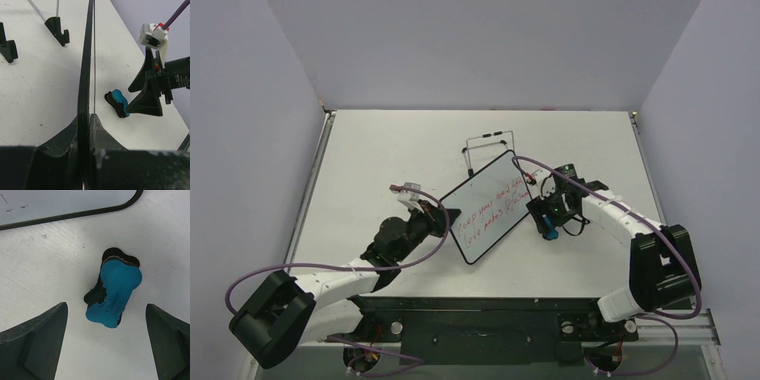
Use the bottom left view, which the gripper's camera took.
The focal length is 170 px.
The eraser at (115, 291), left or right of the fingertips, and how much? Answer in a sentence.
The lateral offset of the eraser at (115, 291) from the gripper fingertips is 0.8 cm to the right.
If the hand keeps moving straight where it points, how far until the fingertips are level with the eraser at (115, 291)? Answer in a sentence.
In the pointing direction, the distance still to close between the jaws and the eraser at (115, 291) is 1.7 cm.
